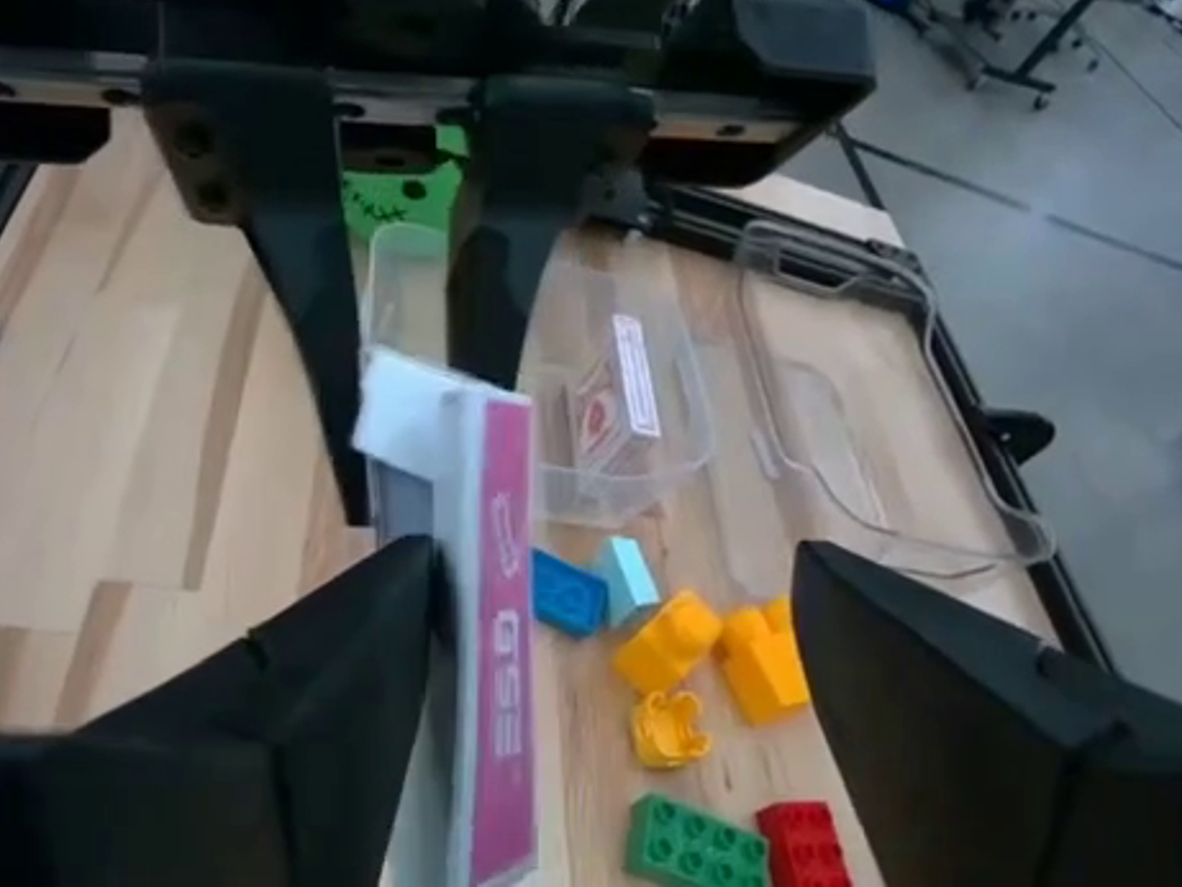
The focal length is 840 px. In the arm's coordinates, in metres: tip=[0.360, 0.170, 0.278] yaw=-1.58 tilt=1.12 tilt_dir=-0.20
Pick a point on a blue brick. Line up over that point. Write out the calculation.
Blue brick: pixel (570, 593)
Spot straight below the gripper: below the picture
Error right in the picture ≈ 0.116 m
Error up in the picture ≈ 0.176 m
Picture right, in the arm's axes = (cos(yaw), sin(yaw)) = (cos(-1.58), sin(-1.58)) = (-0.009, -1.000)
Picture up, in the arm's axes = (-sin(yaw), cos(yaw)) = (1.000, -0.009)
Move = error right × picture right + error up × picture up = 0.116 × (-0.009, -1.000) + 0.176 × (1.000, -0.009) = (0.175, -0.118) m
Goal = tip + move = (0.360, 0.170) + (0.175, -0.118) = (0.535, 0.052) m
Length of the move = √(0.175² + (-0.118)²) = 0.211 m
Lined up before moving (within 0.02 m)? 0.211 ≥ 0.02, so no
